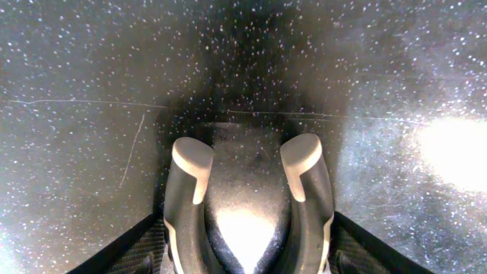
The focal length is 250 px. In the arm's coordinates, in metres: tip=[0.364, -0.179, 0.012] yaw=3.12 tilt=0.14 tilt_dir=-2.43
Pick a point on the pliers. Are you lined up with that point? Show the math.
Pliers: at (190, 175)
Spot straight below the gripper: (238, 227)
Error right in the picture ≈ -0.015 m
Error up in the picture ≈ 0.031 m
Picture right, in the arm's axes = (cos(yaw), sin(yaw)) = (cos(3.12), sin(3.12)) = (-1.000, 0.022)
Picture up, in the arm's axes = (-sin(yaw), cos(yaw)) = (-0.022, -1.000)
Move = error right × picture right + error up × picture up = -0.015 × (-1.000, 0.022) + 0.031 × (-0.022, -1.000) = (0.014, -0.031) m
New position = tip + move = (0.364, -0.179) + (0.014, -0.031) = (0.378, -0.210) m
Distance to move = √(0.014² + (-0.031)²) = 0.034 m
Lined up (within 0.02 m)? 0.034 ≥ 0.02, so no
